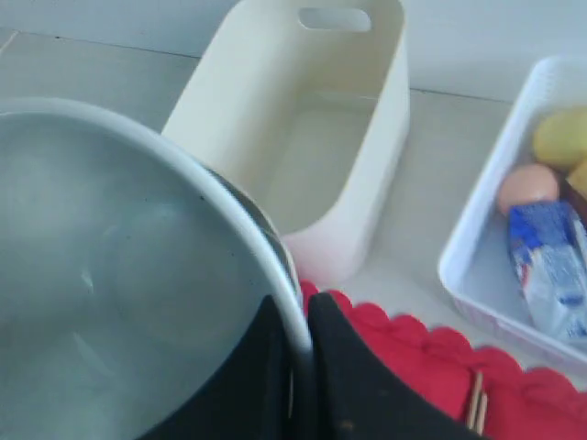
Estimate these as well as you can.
**The surface at (393,105) and the surface at (289,220): distance? (Unit: cm) A rough figure will do. Reply in plain English.**
roughly 17cm

**Determine the distance from the surface at (52,363) to the surface at (150,288). (Unit: cm) A rough figure will do. Reply in plain English.**
Just about 4cm.

**hey which is further back, the surface at (315,239) or the surface at (150,288)
Reply in plain English.**
Farther: the surface at (315,239)

